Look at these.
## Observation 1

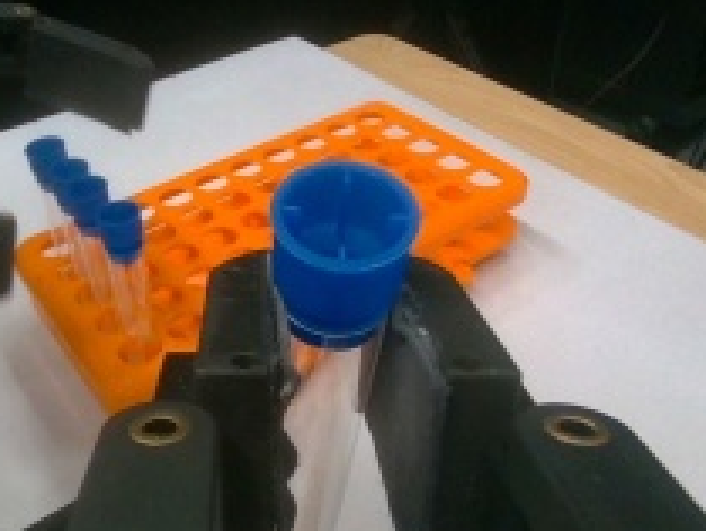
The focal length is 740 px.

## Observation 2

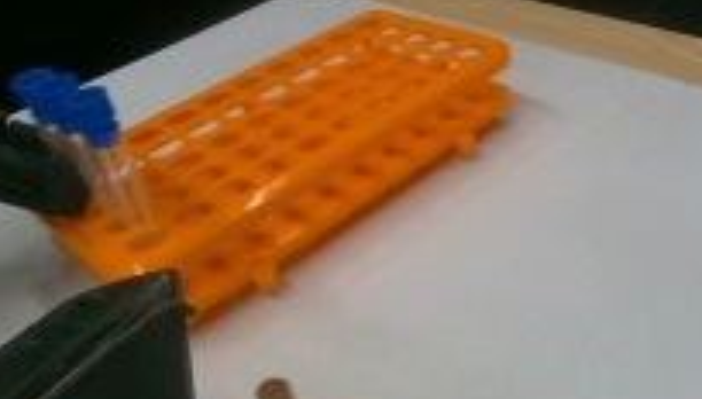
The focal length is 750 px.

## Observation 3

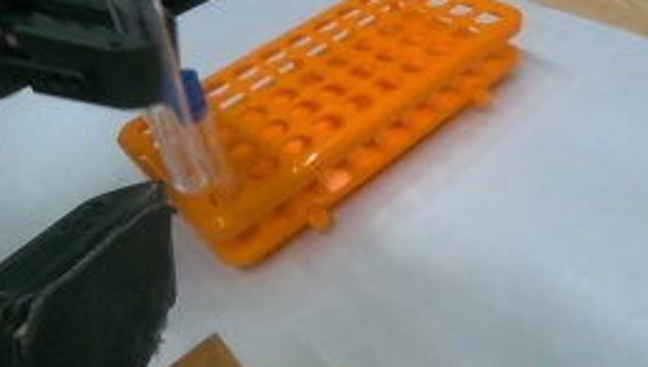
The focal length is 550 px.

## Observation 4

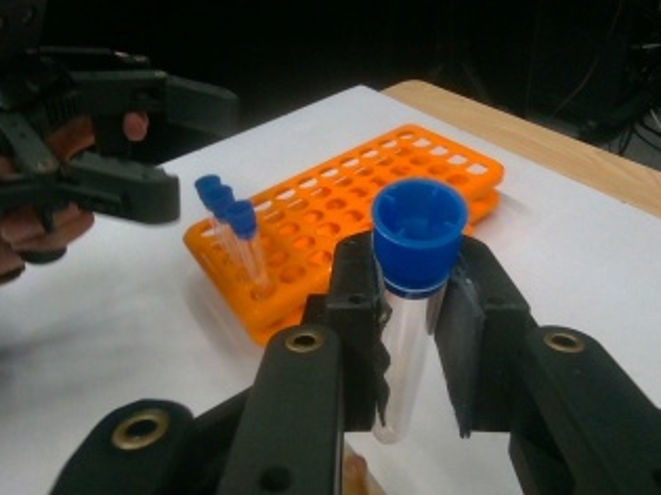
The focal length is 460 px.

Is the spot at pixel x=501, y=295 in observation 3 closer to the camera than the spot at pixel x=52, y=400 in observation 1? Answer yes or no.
Yes.

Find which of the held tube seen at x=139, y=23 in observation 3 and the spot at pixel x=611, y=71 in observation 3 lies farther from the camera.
The spot at pixel x=611, y=71 in observation 3.

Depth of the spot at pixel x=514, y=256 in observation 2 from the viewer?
Around 34.3 cm.

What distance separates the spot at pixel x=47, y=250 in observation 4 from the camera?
Around 29.2 cm.

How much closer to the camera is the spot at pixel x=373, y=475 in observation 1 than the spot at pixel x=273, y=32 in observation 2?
33.2 cm.

